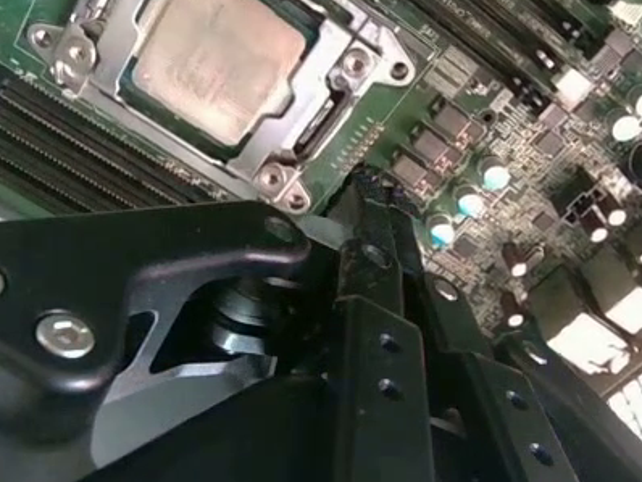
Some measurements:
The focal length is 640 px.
Could you estimate how much farther the spot at (x=215, y=369) is from the camera than the spot at (x=86, y=361)? (in centimetres) Round it. Write numbers in words.
four centimetres
What's the camera's distance to the spot at (x=329, y=189)? (in centimetres) Round it. Write numbers in words.
twenty-two centimetres
What distance is the spot at (x=623, y=310) from the camera at? (in centimetres) Round it. Write numbers in words.
twenty centimetres
Where along the depth axis is the spot at (x=607, y=365), counting from the camera? (in centimetres) Round it. Write numbers in words.
twenty-one centimetres
Quick one: the spot at (x=76, y=192) nearer the lens than the spot at (x=516, y=436)?
no
